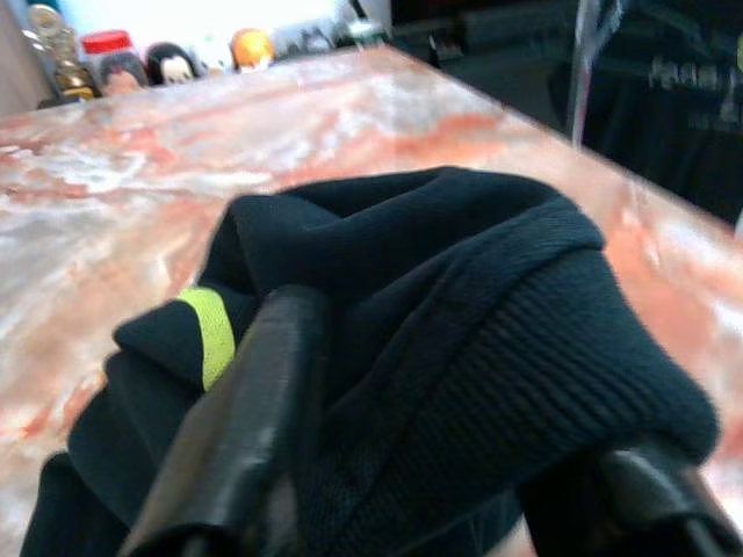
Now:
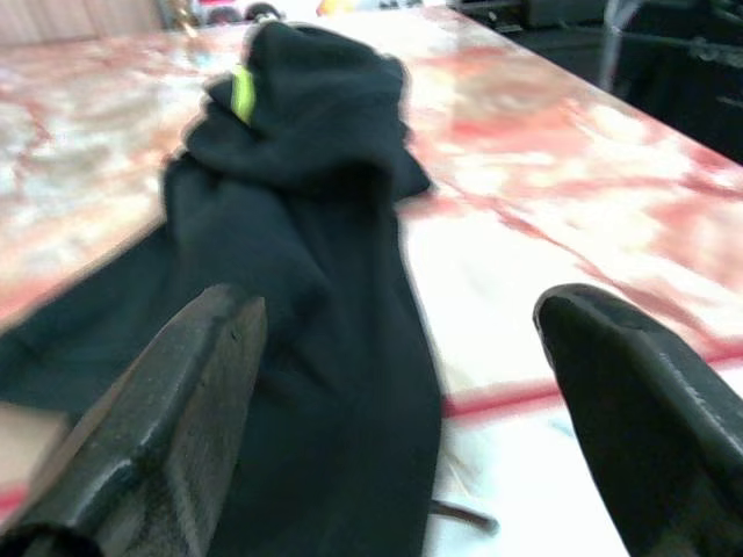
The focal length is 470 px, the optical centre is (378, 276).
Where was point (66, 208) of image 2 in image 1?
out of view
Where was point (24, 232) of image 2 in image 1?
out of view
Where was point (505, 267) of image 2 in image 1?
out of view
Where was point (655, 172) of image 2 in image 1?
out of view
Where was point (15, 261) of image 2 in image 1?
out of view
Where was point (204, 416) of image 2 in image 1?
on the gripper
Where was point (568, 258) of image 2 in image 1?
out of view
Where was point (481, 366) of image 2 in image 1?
out of view
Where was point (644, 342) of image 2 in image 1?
on the gripper
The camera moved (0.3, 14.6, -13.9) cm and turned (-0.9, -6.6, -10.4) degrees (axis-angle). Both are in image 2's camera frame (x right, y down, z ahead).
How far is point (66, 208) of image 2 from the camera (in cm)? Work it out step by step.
Same point in image 1: out of view, so can't triangulate
Estimated depth ≈ 27.5 cm
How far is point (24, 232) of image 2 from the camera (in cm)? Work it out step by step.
Same point in image 1: out of view, so can't triangulate
Estimated depth ≈ 25.5 cm
